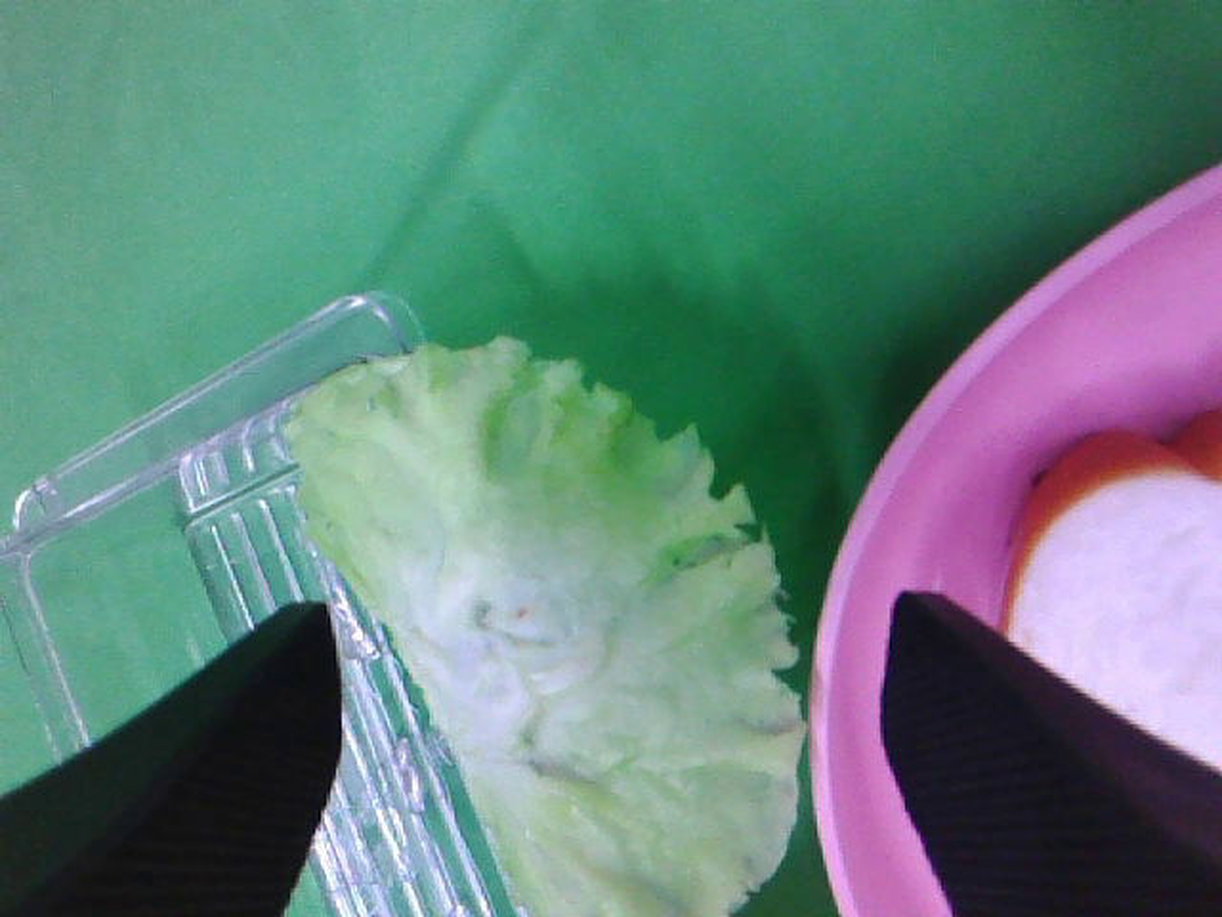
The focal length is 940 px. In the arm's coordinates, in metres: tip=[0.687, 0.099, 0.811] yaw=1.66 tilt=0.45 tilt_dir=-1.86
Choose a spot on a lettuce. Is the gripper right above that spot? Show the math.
Lettuce: at (587, 625)
Going straight down, the gripper lands at: (690, 576)
Gap right in the picture: about -0.016 m
Gap up in the picture: about -0.010 m
Picture right, in the arm's axes = (cos(yaw), sin(yaw)) = (cos(1.66), sin(1.66)) = (-0.089, 0.996)
Picture up, in the arm's axes = (-sin(yaw), cos(yaw)) = (-0.996, -0.089)
Move = gap right * picture right + gap up * picture up = -0.016 * (-0.089, 0.996) + (-0.010) * (-0.996, -0.089) = (0.011, -0.015) m
Target = tip + move = (0.687, 0.099) + (0.011, -0.015) = (0.698, 0.084) m
Distance to move = sqrt(0.011^2 + (-0.015)^2) = 0.019 m
Lined up (within 0.02 m)? 0.019 < 0.02, so yes
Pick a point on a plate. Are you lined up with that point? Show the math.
Plate: at (1114, 344)
Going straight down, the gripper lands at: (690, 576)
Gap right in the picture: about 0.058 m
Gap up in the picture: about 0.038 m
Picture right, in the arm's axes = (cos(yaw), sin(yaw)) = (cos(1.66), sin(1.66)) = (-0.089, 0.996)
Picture up, in the arm's axes = (-sin(yaw), cos(yaw)) = (-0.996, -0.089)
Move = gap right * picture right + gap up * picture up = 0.058 * (-0.089, 0.996) + 0.038 * (-0.996, -0.089) = (-0.043, 0.054) m
Target = tip + move = (0.687, 0.099) + (-0.043, 0.054) = (0.644, 0.153) m
Distance to move = sqrt((-0.043)^2 + 0.054^2) = 0.069 m
Lined up (within 0.02 m)? 0.069 >= 0.02, so no
